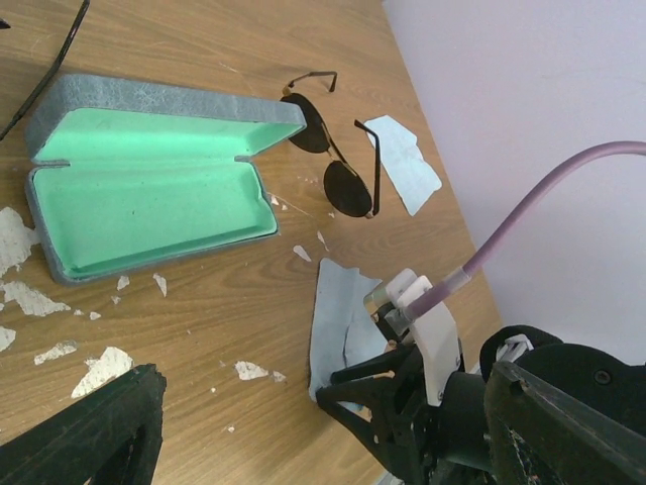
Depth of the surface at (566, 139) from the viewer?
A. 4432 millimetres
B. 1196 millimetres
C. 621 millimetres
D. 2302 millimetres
C
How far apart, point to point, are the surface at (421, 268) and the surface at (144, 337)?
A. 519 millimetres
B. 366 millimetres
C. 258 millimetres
B
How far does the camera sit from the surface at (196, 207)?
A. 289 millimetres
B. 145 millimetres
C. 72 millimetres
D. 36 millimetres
A
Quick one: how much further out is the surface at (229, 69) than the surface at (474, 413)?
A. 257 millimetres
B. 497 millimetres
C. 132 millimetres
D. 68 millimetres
C
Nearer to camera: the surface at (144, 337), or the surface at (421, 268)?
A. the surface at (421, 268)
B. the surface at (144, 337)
B
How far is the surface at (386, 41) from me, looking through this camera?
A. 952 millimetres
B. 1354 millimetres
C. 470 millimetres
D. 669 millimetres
D
